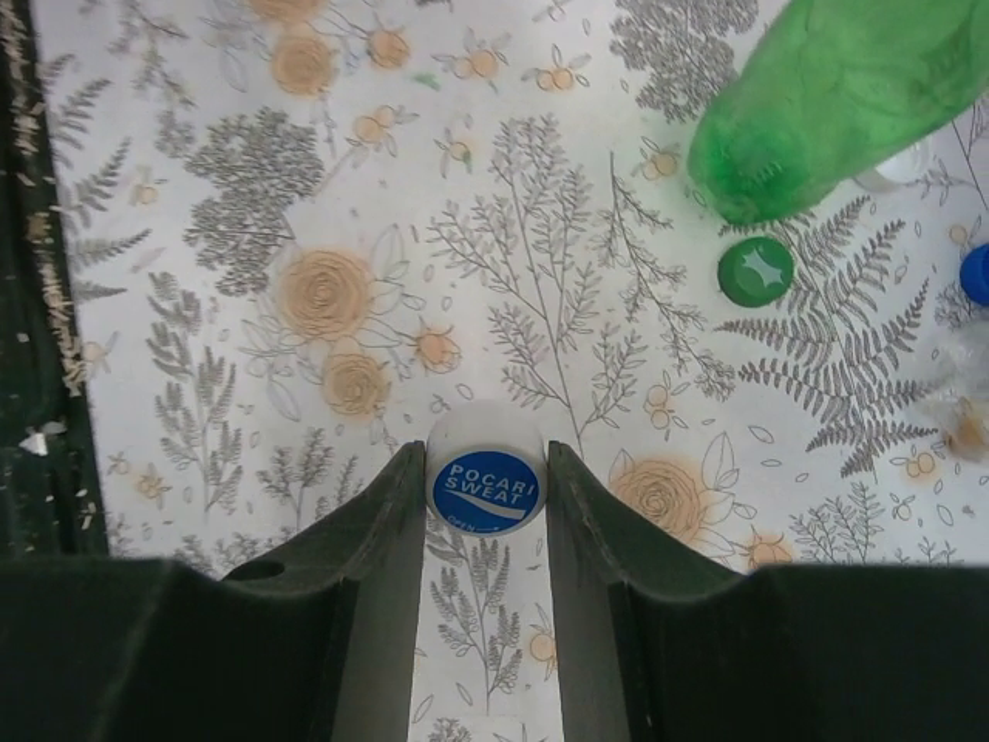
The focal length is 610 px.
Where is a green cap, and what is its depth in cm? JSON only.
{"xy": [757, 266], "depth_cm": 26.0}
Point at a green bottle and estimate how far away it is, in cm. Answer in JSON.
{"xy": [850, 81], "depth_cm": 16.9}
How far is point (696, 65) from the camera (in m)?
0.278
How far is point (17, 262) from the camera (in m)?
0.271
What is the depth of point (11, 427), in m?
0.264
